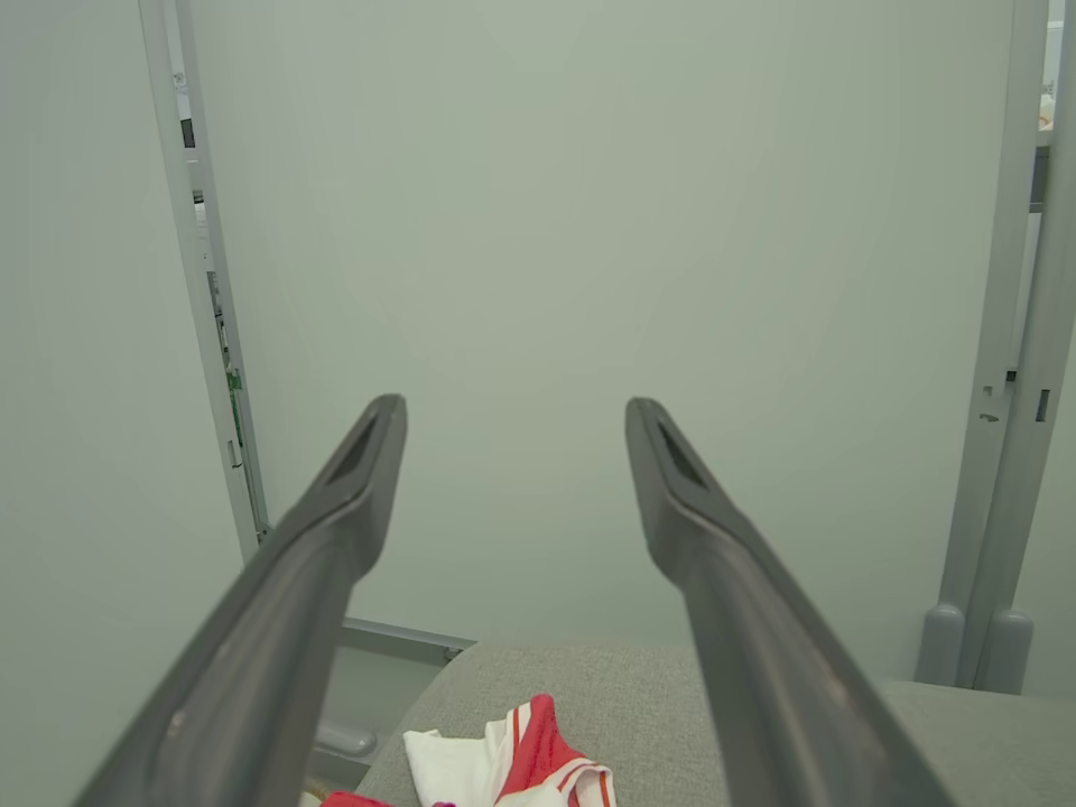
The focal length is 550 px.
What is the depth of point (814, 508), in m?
0.634
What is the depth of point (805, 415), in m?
0.615
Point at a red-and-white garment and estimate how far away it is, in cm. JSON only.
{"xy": [513, 769], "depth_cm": 29.2}
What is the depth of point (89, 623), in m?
0.512
